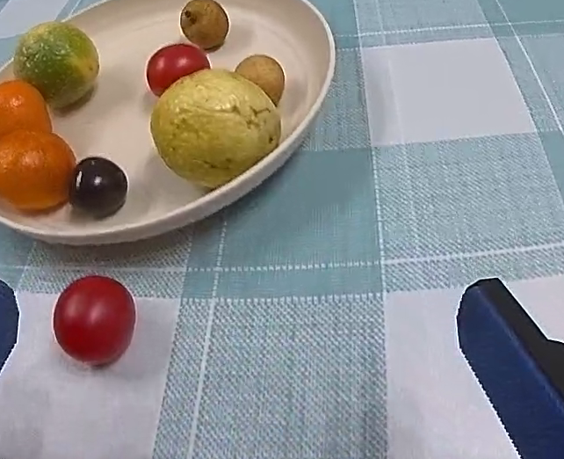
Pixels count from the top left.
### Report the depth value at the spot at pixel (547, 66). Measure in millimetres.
Roughly 295 mm from the viewpoint.

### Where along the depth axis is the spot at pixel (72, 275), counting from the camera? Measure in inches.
Maybe 9.9 in.

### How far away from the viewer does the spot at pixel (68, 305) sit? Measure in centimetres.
I'd say 20.2 cm.

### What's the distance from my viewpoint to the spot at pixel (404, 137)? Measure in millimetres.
About 273 mm.

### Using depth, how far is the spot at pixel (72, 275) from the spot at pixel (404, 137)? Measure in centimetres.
Roughly 18.3 cm.

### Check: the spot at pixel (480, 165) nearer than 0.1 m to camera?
No

